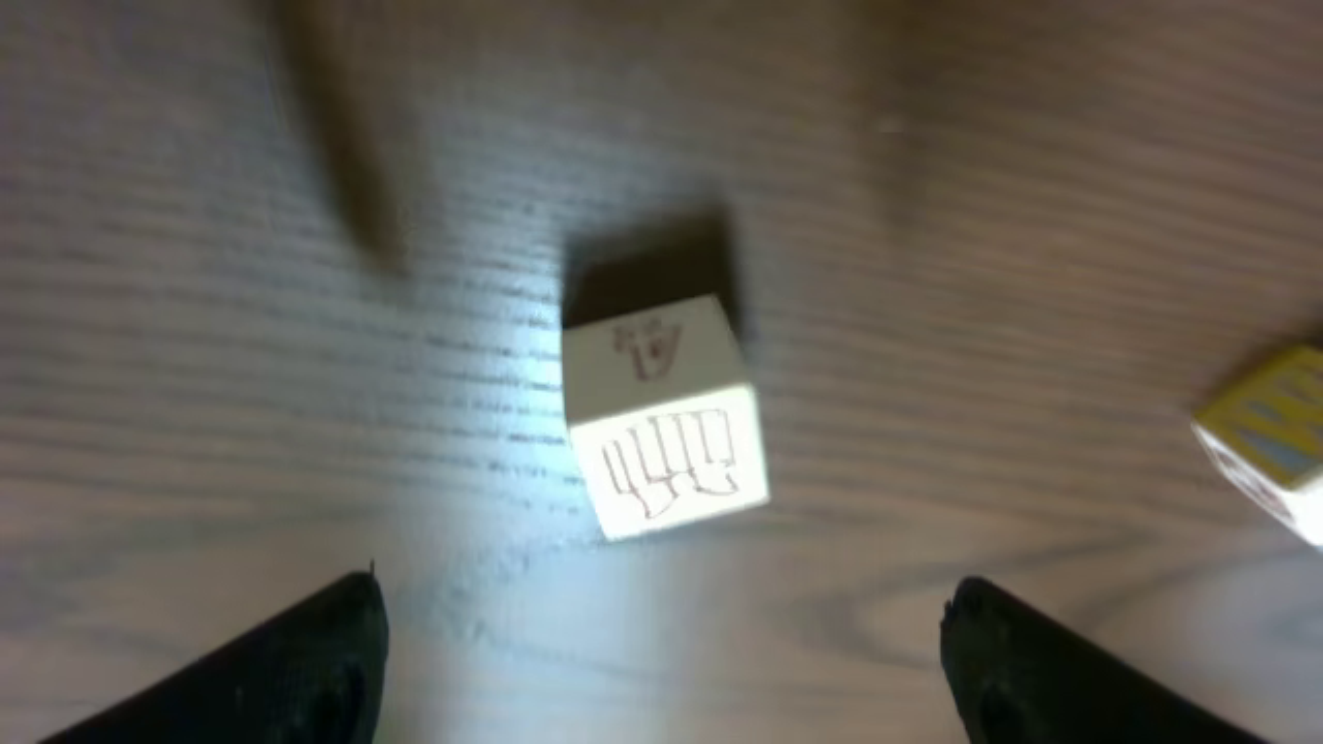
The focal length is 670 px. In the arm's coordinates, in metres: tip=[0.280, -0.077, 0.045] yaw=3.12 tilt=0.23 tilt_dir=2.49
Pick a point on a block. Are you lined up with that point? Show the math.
Block: pixel (658, 391)
Where the gripper would land: (632, 479)
Error right in the image: about 0.005 m
Error up in the image: about 0.016 m
Image right, in the arm's axes = (cos(yaw), sin(yaw)) = (cos(3.12), sin(3.12)) = (-1.000, 0.022)
Image up, in the arm's axes = (-sin(yaw), cos(yaw)) = (-0.022, -1.000)
Move = error right * image right + error up * image up = 0.005 * (-1.000, 0.022) + 0.016 * (-0.022, -1.000) = (-0.005, -0.016) m
Goal = tip + move = (0.280, -0.077) + (-0.005, -0.016) = (0.275, -0.093) m
Length of the move = sqrt((-0.005)^2 + (-0.016)^2) = 0.017 m
Lined up (within 0.02 m)? 0.017 < 0.02, so yes
